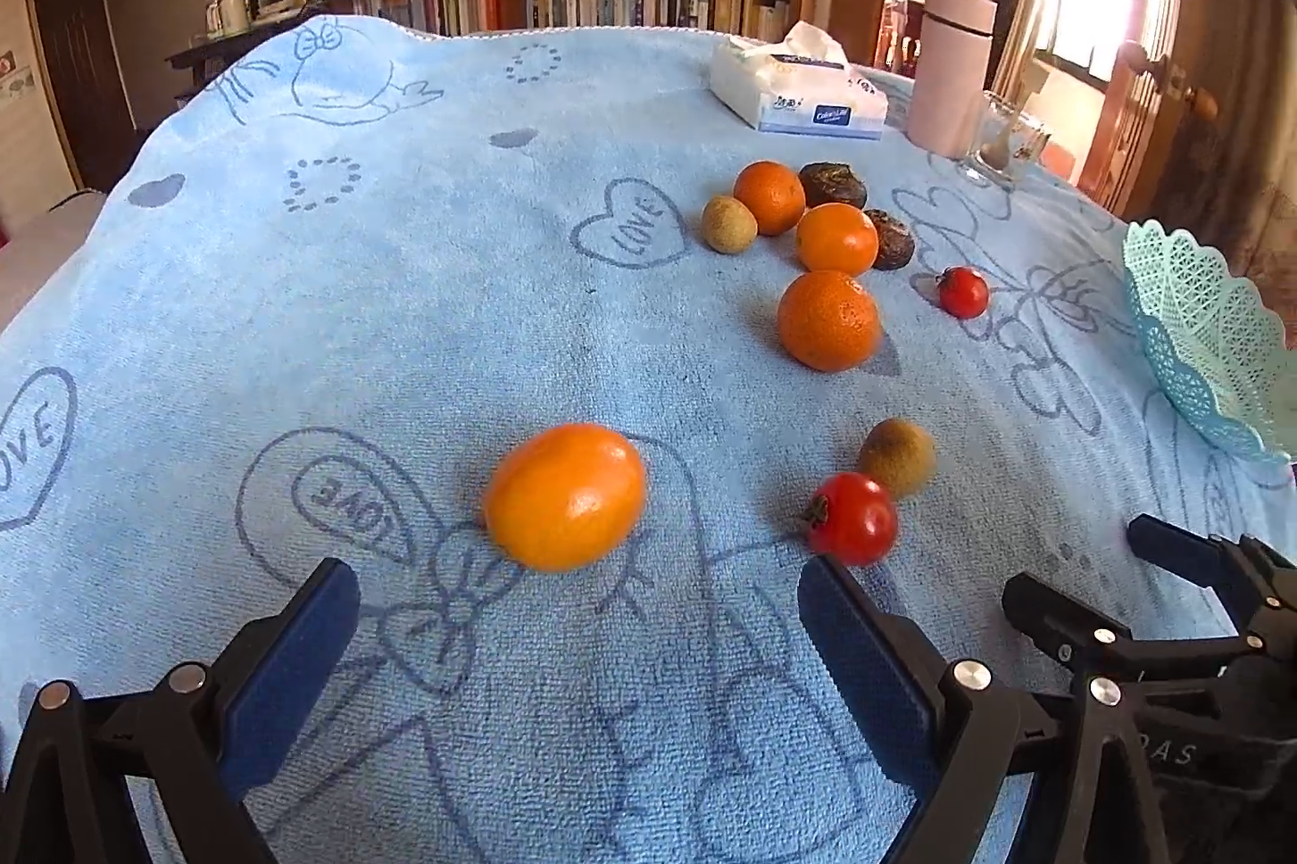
Depth estimate for the blue towel at column 392, row 252, please. Answer in cm. Return JSON.
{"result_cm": 25}
In the real world, how wide is the smooth orange fruit at column 565, row 498? Answer in cm. Return JSON.
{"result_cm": 4}
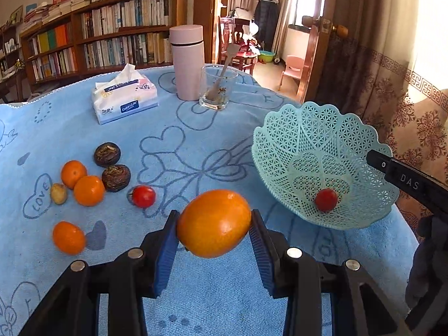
Depth estimate for the teal basket at column 306, row 149, please. Answer in cm. Return JSON.
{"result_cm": 30}
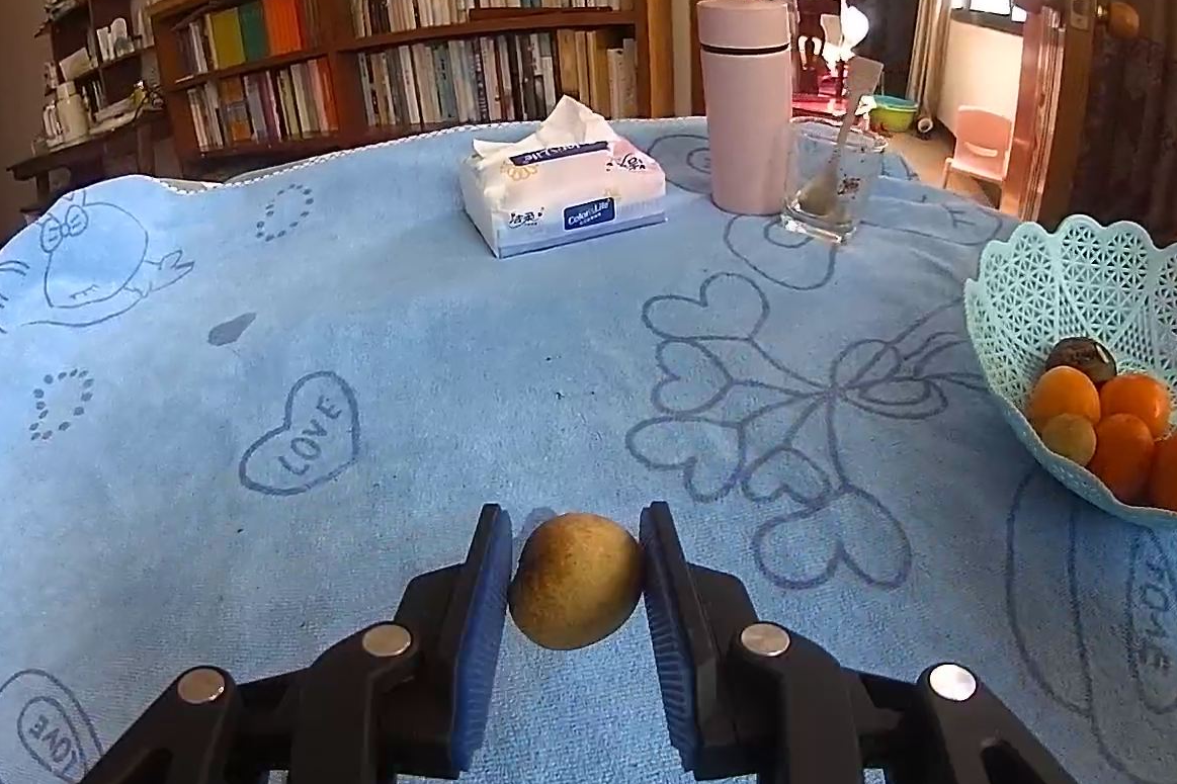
Depth estimate for the tissue pack at column 572, row 181, please. Answer in cm. Return JSON.
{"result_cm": 40}
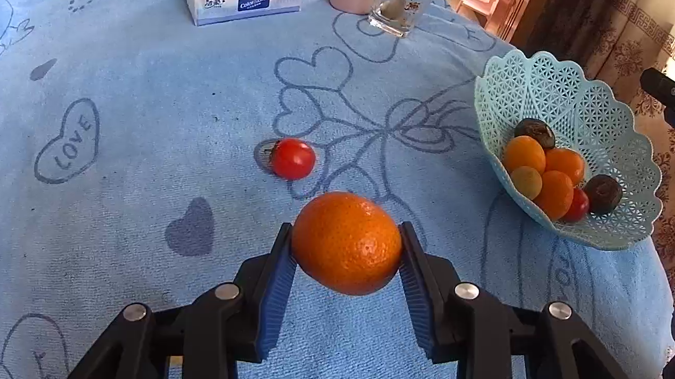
Depth estimate for the red tomato at column 293, row 157, please. Answer in cm. Return JSON.
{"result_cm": 19}
